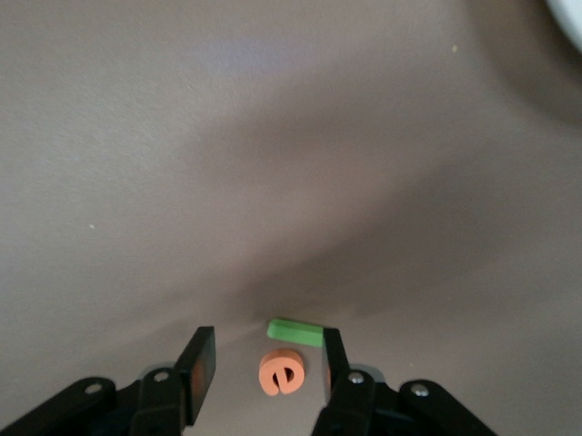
The range from the camera to pixel (308,212) is 17.8 cm.
Measured from the camera, pixel (52,339) is 18.8 cm away.
The camera sees pixel (90,415) at a depth of 9.9 cm.
Looking through the camera, pixel (219,334) is about 19.3 cm away.
The distance between the lens and pixel (78,367) is 19.4 cm.
The distance between the lens and pixel (544,355) is 20.9 cm.
